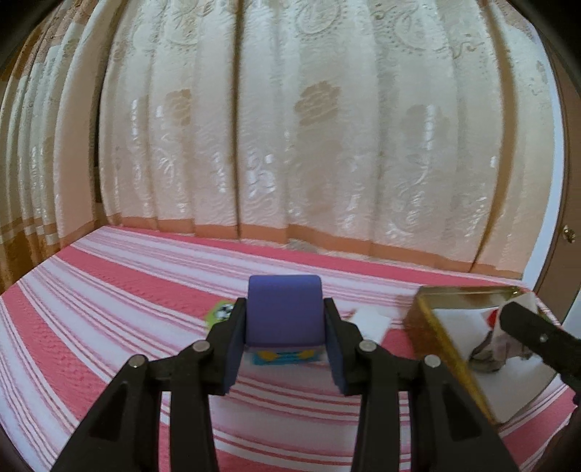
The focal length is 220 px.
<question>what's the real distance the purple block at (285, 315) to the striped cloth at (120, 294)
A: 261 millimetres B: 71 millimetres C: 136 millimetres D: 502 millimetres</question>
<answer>A</answer>
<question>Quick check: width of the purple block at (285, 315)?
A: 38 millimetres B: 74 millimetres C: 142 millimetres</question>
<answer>A</answer>
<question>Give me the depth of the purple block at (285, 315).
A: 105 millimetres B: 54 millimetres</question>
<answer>A</answer>
